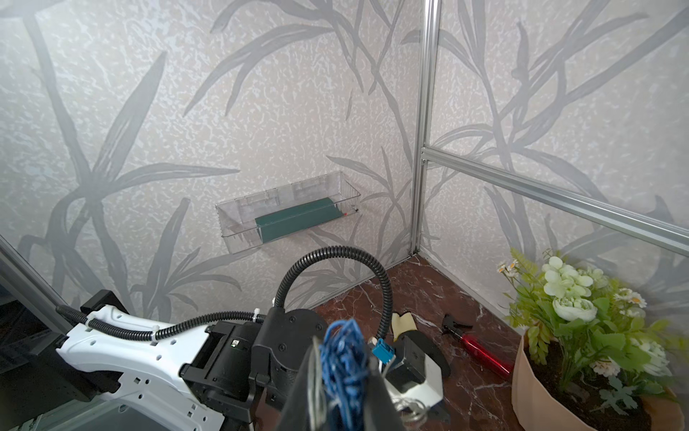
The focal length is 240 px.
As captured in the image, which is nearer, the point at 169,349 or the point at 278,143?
the point at 169,349

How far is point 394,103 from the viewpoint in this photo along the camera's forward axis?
71.5 cm

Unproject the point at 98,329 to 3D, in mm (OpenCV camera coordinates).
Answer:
(-271, 120, 275)

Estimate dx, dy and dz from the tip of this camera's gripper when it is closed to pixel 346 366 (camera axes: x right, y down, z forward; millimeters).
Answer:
(3, -5, -15)

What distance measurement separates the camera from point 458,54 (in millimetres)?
621

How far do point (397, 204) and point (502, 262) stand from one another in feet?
1.18

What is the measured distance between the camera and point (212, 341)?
0.27 metres

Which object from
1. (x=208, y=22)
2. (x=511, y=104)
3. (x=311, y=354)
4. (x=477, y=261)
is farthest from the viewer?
(x=477, y=261)

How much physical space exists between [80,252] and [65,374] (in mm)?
375

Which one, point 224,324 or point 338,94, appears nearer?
point 224,324

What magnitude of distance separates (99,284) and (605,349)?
3.244 feet

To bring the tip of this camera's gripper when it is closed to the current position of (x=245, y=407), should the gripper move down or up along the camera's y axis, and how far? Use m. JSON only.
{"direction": "down", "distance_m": 0.120}

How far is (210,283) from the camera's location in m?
0.69

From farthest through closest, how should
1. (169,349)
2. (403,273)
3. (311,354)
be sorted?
(403,273) > (169,349) > (311,354)

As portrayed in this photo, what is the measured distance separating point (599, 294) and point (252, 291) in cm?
78.9

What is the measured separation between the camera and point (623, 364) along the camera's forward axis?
1.186ft

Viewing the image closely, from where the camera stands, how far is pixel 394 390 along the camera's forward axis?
214 millimetres

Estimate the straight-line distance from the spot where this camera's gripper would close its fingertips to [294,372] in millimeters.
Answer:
132

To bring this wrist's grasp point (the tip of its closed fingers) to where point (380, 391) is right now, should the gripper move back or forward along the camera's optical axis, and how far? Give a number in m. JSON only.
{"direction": "back", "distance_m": 0.025}

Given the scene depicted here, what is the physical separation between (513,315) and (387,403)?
0.56m

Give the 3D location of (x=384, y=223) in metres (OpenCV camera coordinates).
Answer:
(0.180, 0.023, 0.905)

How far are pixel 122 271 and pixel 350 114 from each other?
676mm

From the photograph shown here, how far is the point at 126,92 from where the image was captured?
17.81 inches

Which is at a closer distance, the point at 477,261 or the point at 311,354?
the point at 311,354

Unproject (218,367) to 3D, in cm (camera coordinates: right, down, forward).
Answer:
(-11.8, 14.1, 24.3)

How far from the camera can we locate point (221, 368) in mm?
243

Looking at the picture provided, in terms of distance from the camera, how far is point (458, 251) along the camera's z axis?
83.0cm
